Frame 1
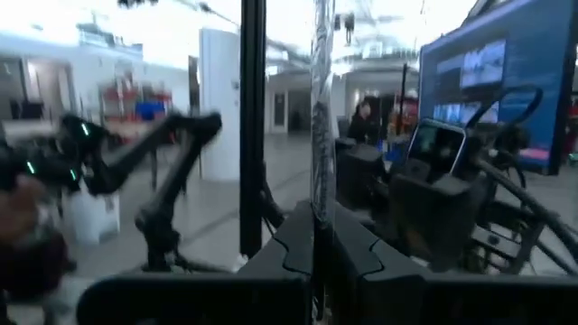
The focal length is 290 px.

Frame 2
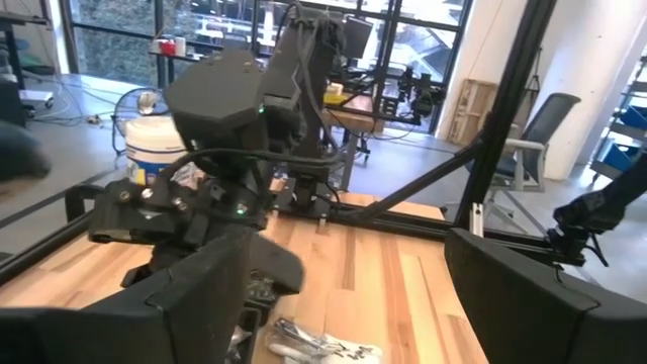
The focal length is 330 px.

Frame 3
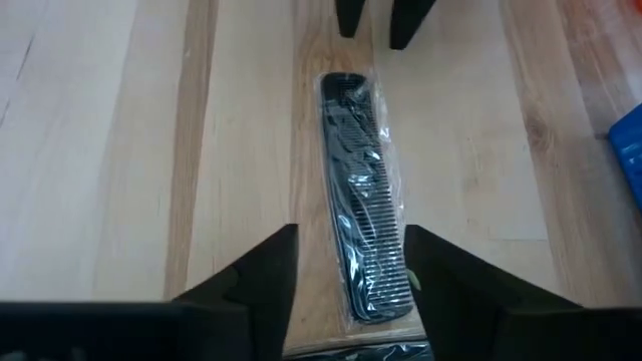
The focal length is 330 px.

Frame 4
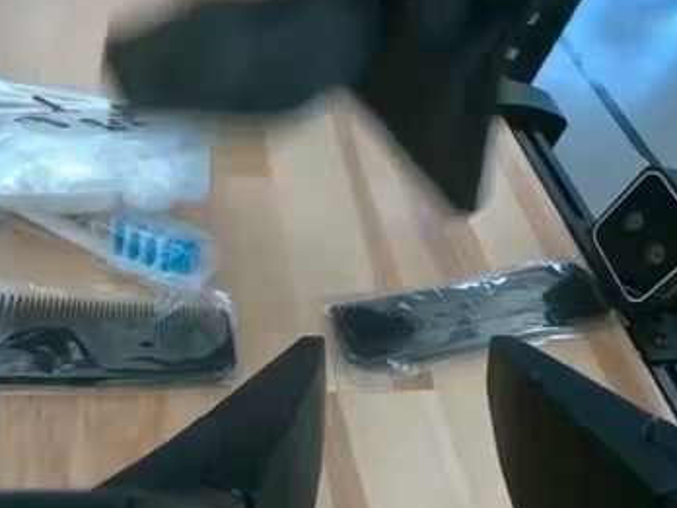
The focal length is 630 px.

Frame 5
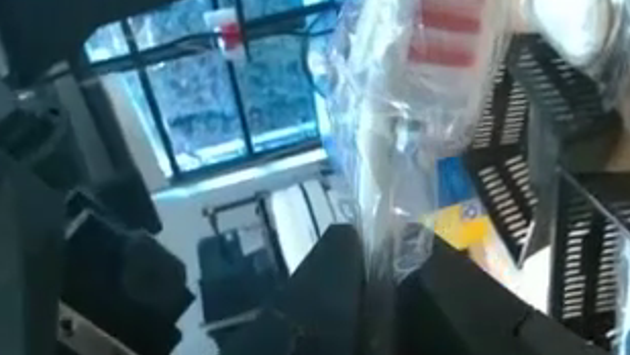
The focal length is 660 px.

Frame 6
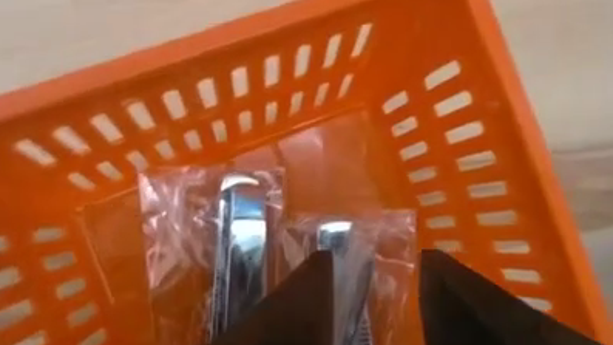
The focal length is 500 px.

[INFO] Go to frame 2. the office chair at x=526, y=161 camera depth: 7.8 feet.
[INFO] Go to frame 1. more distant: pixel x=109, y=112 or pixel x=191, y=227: Pixel x=109, y=112.
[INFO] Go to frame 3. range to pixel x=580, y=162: 0.6 feet.
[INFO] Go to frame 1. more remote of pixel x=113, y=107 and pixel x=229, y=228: Pixel x=113, y=107.
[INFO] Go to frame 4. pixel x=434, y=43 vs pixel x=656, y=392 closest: Pixel x=434, y=43.
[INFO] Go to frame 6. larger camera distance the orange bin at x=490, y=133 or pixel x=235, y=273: Pixel x=235, y=273.
